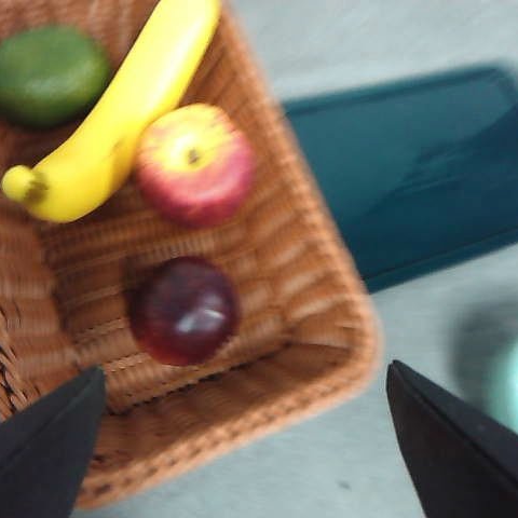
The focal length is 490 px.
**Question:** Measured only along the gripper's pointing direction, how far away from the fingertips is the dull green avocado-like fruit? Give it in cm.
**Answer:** Along the gripper's pointing direction, the dull green avocado-like fruit lies ahead of the fingertips by 20.1 cm.

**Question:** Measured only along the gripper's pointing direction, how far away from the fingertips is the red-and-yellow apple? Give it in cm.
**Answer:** Along the gripper's pointing direction, the red-and-yellow apple lies ahead of the fingertips by 17.0 cm.

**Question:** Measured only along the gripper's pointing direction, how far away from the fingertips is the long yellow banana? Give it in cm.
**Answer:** Along the gripper's pointing direction, the long yellow banana lies ahead of the fingertips by 20.6 cm.

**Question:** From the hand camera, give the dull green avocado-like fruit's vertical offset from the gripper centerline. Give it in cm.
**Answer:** From the hand camera's perspective, the dull green avocado-like fruit is offset from the gripper centerline by 7.2 cm up.

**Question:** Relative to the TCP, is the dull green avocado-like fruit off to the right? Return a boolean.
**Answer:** false

